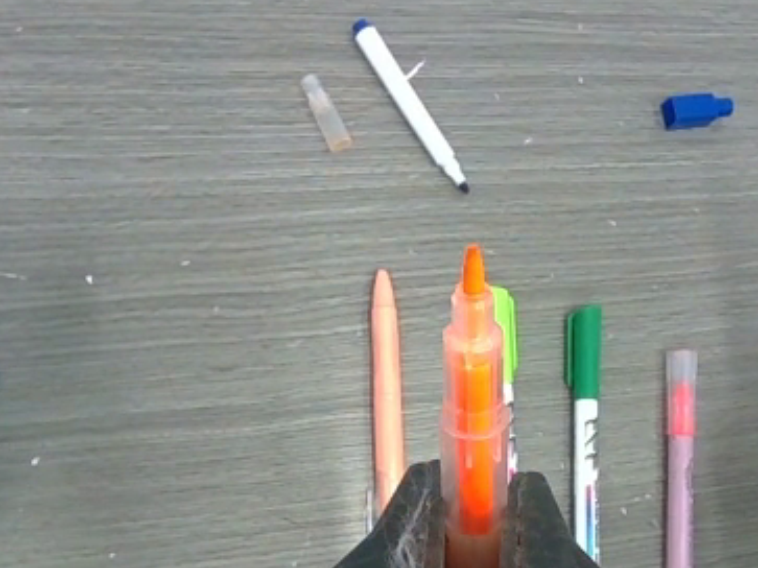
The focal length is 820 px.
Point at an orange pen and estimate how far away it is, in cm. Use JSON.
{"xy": [472, 424], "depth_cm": 10.9}
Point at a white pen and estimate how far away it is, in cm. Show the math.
Location: (372, 44)
Edge pixels: (357, 21), (464, 190)
Size in pixels = √((464 − 357)² + (190 − 21)²) = 200 px
Actual size ≈ 8.7 cm
Distance from the camera = focal length × actual size ÷ size in pixels = 820 × 8.7 ÷ 200 = 35.7 cm
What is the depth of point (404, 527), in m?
0.11
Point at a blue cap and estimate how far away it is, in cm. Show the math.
Location: (681, 111)
Edge pixels: (663, 115), (732, 105)
Size in pixels = √((732 − 663)² + (115 − 105)²) = 70 px
Actual size ≈ 3.4 cm
Distance from the camera = focal length × actual size ÷ size in pixels = 820 × 3.4 ÷ 70 = 39.8 cm
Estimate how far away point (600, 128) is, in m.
0.38
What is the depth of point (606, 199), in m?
0.38
